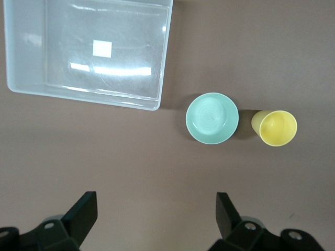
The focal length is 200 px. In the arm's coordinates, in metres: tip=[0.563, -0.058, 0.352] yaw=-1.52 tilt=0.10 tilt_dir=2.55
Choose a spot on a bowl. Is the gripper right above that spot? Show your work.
Bowl: at (212, 118)
Where the gripper would land: (173, 129)
Error right in the picture ≈ 0.098 m
Error up in the picture ≈ 0.027 m
Picture right, in the arm's axes = (cos(yaw), sin(yaw)) = (cos(-1.52), sin(-1.52)) = (0.051, -0.999)
Picture up, in the arm's axes = (-sin(yaw), cos(yaw)) = (0.999, 0.051)
Move = error right × picture right + error up × picture up = 0.098 × (0.051, -0.999) + 0.027 × (0.999, 0.051) = (0.032, -0.097) m
Target = tip + move = (0.563, -0.058) + (0.032, -0.097) = (0.595, -0.155) m
Distance to move = √(0.032² + (-0.097)²) = 0.102 m
Lined up (within 0.02 m)? 0.102 ≥ 0.02, so no
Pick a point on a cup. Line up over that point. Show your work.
Cup: at (277, 128)
Where the gripper would land: (173, 129)
Error right in the picture ≈ 0.244 m
Error up in the picture ≈ 0.006 m
Picture right, in the arm's axes = (cos(yaw), sin(yaw)) = (cos(-1.52), sin(-1.52)) = (0.051, -0.999)
Picture up, in the arm's axes = (-sin(yaw), cos(yaw)) = (0.999, 0.051)
Move = error right × picture right + error up × picture up = 0.244 × (0.051, -0.999) + 0.006 × (0.999, 0.051) = (0.018, -0.243) m
Target = tip + move = (0.563, -0.058) + (0.018, -0.243) = (0.581, -0.301) m
Distance to move = √(0.018² + (-0.243)²) = 0.244 m
Already lined up (within 0.02 m)? 0.244 ≥ 0.02, so no
